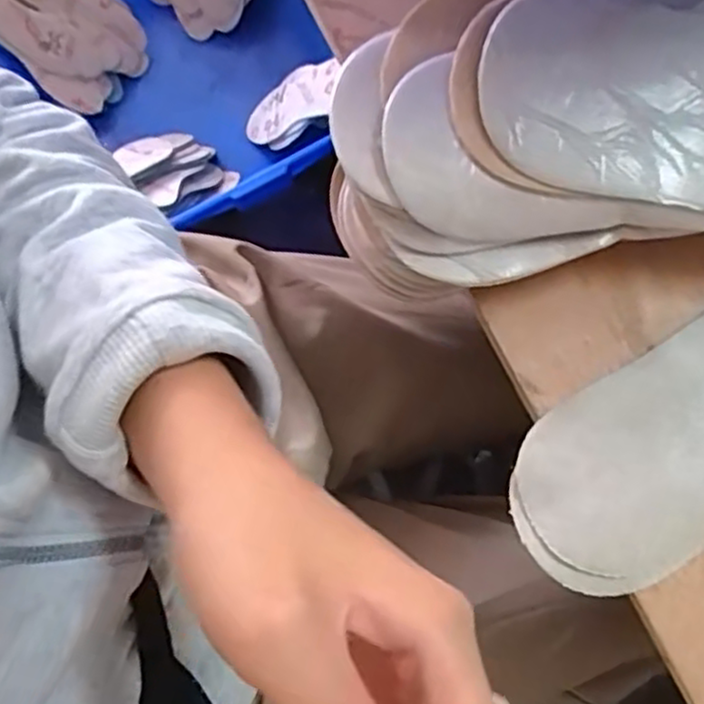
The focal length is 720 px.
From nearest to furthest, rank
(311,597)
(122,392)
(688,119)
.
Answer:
(311,597) < (122,392) < (688,119)

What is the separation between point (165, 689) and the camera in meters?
0.36

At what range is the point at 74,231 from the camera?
275 millimetres

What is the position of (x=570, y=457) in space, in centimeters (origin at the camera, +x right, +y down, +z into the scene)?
(9.4, 4.5, 29.6)

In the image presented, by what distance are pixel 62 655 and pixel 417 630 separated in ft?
0.49

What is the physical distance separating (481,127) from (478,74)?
0.065ft

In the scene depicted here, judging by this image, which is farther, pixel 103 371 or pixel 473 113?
pixel 473 113

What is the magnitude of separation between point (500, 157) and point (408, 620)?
0.19 meters

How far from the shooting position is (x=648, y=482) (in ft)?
0.94

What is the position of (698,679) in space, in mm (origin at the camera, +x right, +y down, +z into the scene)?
(143, 135, 272)

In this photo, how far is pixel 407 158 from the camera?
0.29m

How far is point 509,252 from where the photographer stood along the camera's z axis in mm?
296

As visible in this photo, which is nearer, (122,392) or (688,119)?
(122,392)

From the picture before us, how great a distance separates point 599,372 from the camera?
1.013 feet

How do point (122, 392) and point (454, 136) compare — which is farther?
point (454, 136)

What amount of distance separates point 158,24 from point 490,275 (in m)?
1.07

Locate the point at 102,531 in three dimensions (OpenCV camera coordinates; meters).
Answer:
(-0.091, 0.068, 0.275)

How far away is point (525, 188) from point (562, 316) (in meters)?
0.06

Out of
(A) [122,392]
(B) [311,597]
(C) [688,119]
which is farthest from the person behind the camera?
(C) [688,119]

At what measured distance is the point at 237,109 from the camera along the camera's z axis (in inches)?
45.16

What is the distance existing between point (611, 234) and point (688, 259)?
1.86 inches

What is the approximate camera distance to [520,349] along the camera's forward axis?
316 millimetres

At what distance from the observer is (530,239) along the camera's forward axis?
0.29 m
